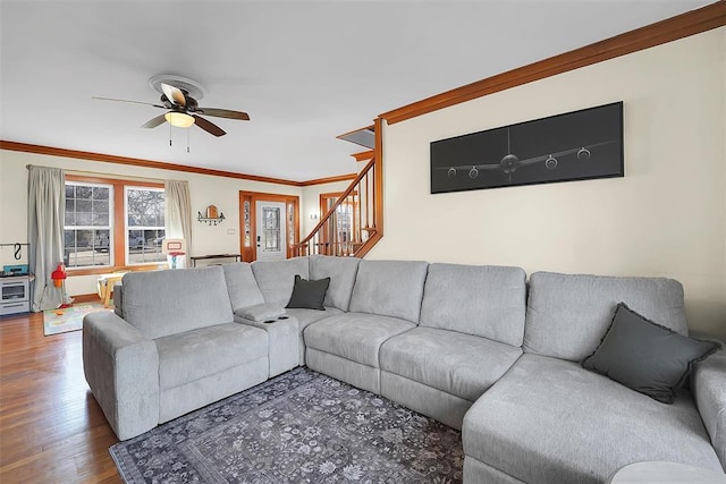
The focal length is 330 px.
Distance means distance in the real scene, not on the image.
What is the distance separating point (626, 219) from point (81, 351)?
5.06 m

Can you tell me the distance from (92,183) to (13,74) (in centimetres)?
348

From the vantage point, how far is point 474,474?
1432 millimetres

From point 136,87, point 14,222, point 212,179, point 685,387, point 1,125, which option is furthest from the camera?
point 212,179

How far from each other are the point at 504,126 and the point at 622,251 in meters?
1.34

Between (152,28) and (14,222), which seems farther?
(14,222)

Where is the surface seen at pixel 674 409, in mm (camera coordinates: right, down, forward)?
(1357, 732, 1438)

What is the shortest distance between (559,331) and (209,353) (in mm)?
2335

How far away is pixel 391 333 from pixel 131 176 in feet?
19.6

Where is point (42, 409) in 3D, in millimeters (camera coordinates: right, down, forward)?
(-2228, 1167, 2293)

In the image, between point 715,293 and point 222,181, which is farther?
point 222,181

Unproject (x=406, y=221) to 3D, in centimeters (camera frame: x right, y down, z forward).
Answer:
(48, -22, 362)

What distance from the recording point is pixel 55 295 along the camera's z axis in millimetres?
5156

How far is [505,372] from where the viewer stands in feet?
6.28

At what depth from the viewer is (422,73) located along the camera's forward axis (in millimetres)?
2766

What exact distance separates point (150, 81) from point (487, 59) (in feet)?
9.17

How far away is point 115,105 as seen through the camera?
3.46 m

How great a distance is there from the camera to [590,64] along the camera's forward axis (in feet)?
8.01

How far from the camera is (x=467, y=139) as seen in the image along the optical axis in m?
3.07

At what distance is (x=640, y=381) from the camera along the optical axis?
5.22 feet

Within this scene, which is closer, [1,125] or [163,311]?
[163,311]

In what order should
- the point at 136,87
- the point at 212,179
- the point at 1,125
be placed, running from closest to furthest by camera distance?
1. the point at 136,87
2. the point at 1,125
3. the point at 212,179

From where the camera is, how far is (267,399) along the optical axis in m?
2.42
